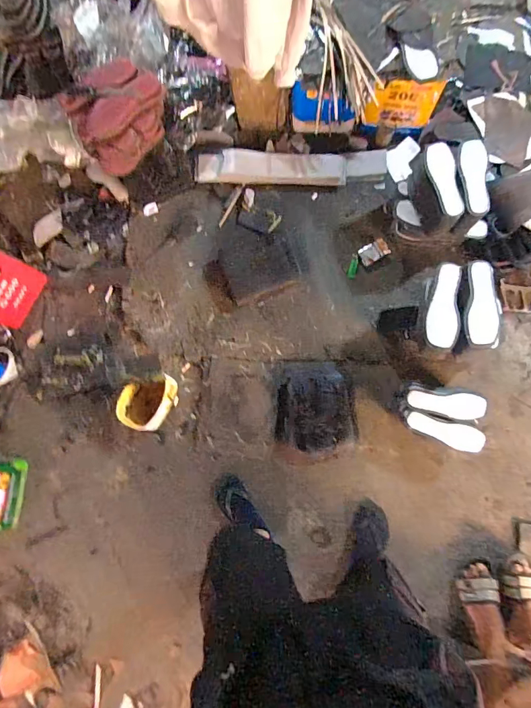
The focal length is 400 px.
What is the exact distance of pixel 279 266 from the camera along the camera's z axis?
4.765 ft

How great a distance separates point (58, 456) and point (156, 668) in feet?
2.475

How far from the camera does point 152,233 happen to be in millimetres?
1514

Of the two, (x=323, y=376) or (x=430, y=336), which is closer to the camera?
(x=430, y=336)

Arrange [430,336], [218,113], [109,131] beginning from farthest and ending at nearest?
[218,113] → [109,131] → [430,336]

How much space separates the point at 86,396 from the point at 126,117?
3.009ft

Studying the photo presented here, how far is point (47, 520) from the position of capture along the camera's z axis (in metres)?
1.352

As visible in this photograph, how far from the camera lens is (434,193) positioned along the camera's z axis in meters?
1.157

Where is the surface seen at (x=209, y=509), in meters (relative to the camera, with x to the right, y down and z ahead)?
(-0.189, 0.524, 1.353)

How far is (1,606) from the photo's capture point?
131.9cm

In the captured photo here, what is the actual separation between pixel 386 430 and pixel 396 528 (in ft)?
1.033

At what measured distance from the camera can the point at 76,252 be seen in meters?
1.510

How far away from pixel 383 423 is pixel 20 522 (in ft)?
4.142

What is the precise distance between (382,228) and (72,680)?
180.4 centimetres

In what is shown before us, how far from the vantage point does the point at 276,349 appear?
1.400m

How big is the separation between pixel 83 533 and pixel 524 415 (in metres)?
1.514

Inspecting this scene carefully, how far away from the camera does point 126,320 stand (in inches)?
57.02

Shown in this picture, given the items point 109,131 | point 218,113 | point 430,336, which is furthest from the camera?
point 218,113

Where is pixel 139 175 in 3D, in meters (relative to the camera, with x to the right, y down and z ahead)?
(-0.462, -0.654, 1.473)

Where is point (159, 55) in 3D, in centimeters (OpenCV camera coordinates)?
(-35.8, -101.1, 135.9)

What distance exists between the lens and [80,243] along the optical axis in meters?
1.518

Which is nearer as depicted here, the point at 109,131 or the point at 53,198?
the point at 109,131

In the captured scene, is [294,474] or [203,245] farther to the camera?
[203,245]
